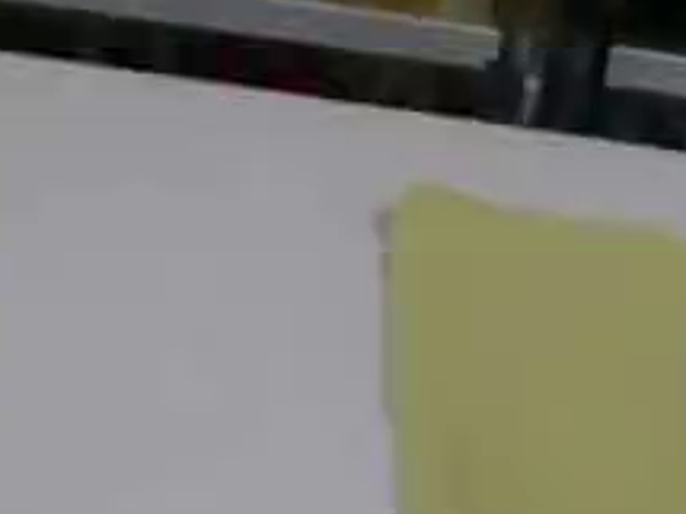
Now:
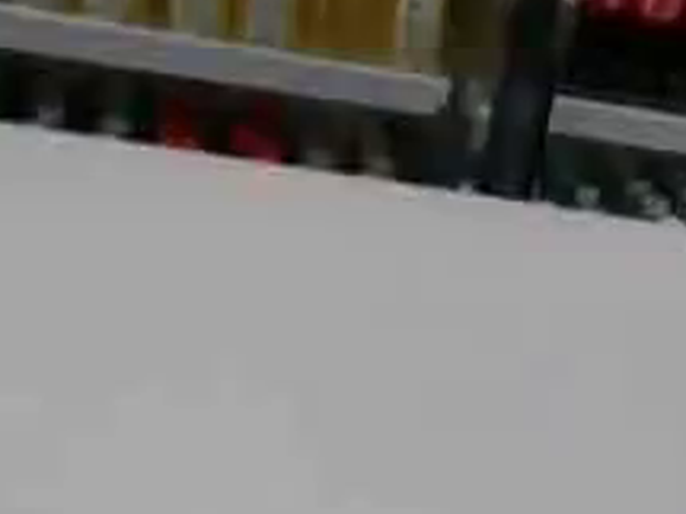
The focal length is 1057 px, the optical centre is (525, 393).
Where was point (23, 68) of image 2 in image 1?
[63, 23]
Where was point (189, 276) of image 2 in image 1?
[211, 207]
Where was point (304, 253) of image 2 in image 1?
[341, 185]
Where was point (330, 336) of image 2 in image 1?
[368, 271]
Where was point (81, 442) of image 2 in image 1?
[75, 381]
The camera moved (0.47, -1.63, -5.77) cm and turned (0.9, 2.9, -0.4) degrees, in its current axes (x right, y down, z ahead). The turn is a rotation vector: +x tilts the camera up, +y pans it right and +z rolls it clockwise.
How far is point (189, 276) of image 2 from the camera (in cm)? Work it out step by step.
In image 1: (211, 207)
Lens distortion: small
With the camera's turn undone = (211, 207) rotated by (-0.9, -2.9, 0.4) degrees = (154, 219)
Disparity in y = 219 - 276 = -57 px
Pixels from centre = 219 - 393 = -174 px
Depth = (focal length × move down - pixels from centre × move ahead) / disparity = (1057 × (-1.63) - (-174) × (-5.77)) / (-57) = (-1722.91 - 1003.98) / (-57) = -2726.89 / (-57) = 47.8 cm
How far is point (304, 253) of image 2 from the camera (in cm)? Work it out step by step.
In image 1: (341, 185)
Lens distortion: small
With the camera's turn undone = (341, 185) rotated by (-0.9, -2.9, 0.4) degrees = (287, 199)
Disparity in y = 199 - 253 = -54 px
Pixels from centre = 199 - 393 = -194 px
Depth = (focal length × move down - pixels from centre × move ahead) / disparity = (1057 × (-1.63) - (-194) × (-5.77)) / (-54) = (-1722.91 - 1119.38) / (-54) = -2842.29 / (-54) = 52.6 cm
